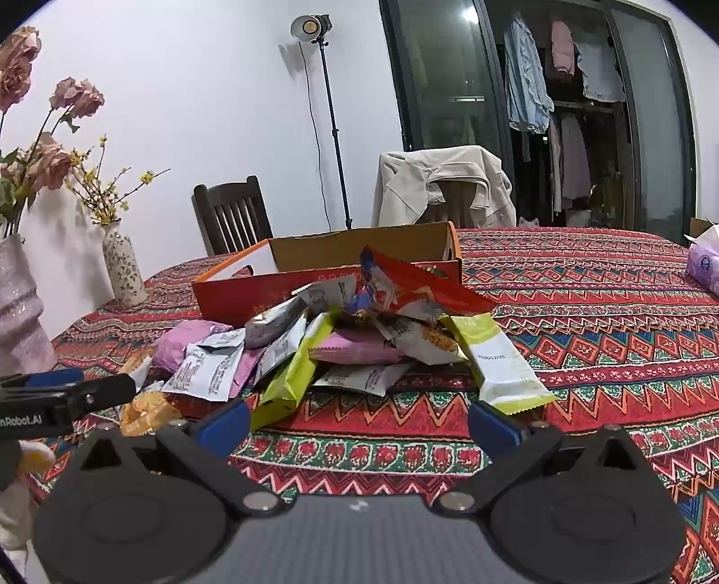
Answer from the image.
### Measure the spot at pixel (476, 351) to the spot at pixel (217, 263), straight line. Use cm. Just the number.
76.4

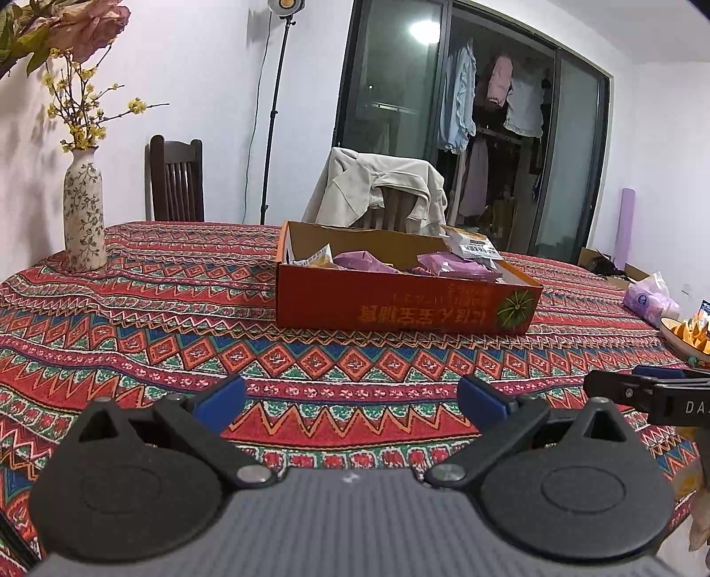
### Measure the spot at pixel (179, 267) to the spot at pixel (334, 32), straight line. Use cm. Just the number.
195.4

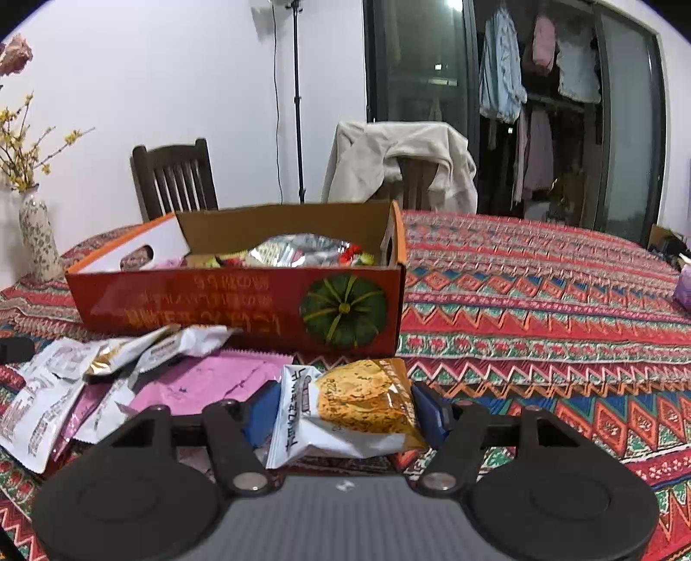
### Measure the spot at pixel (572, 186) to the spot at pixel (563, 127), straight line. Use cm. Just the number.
70.6

